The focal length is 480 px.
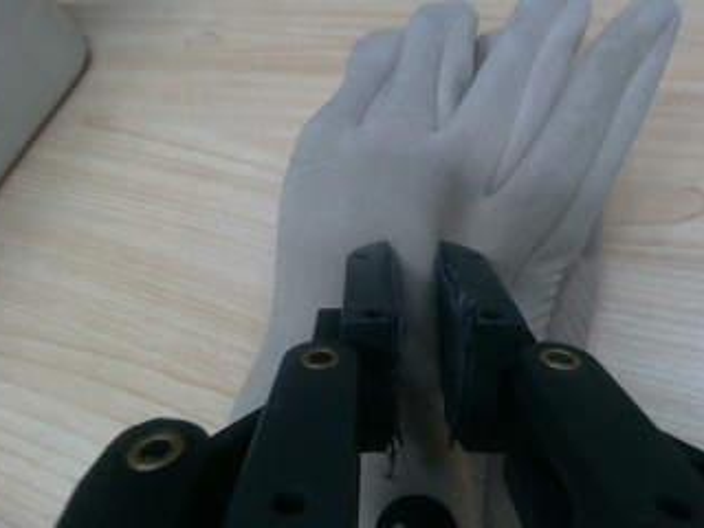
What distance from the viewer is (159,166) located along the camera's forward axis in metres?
0.20

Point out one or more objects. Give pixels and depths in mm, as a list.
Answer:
- top glove (449, 144): 126 mm

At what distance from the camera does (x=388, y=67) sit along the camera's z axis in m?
0.16

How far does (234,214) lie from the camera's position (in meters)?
0.18

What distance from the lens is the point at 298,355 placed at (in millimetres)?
74

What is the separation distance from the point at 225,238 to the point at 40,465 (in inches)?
3.64

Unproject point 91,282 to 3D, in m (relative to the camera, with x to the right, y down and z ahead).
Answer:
(-0.098, 0.007, 0.180)

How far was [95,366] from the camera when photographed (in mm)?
163

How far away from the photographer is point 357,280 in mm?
91

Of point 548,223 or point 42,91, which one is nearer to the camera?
point 548,223

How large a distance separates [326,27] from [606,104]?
0.468 feet

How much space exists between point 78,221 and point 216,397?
104 mm

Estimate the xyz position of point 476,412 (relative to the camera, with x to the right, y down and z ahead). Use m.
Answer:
(0.020, 0.024, 0.078)

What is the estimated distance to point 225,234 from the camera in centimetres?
17.7

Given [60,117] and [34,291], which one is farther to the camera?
[60,117]

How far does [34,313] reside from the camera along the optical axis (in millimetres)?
180

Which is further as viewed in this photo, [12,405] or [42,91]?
[42,91]

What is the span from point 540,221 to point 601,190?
0.71 inches
